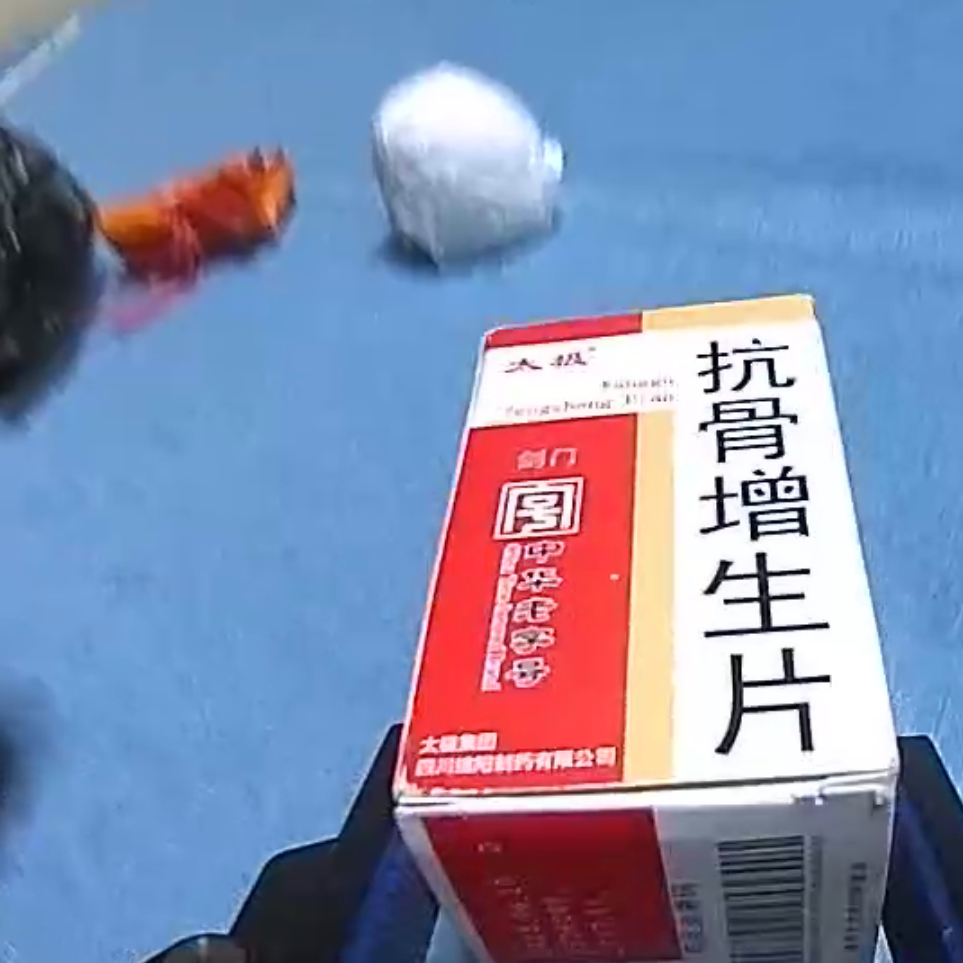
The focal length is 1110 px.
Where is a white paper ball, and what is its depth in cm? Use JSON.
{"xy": [463, 153], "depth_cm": 29.3}
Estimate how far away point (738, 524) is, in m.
0.118
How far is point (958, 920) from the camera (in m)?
0.084
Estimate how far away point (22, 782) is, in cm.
22.3
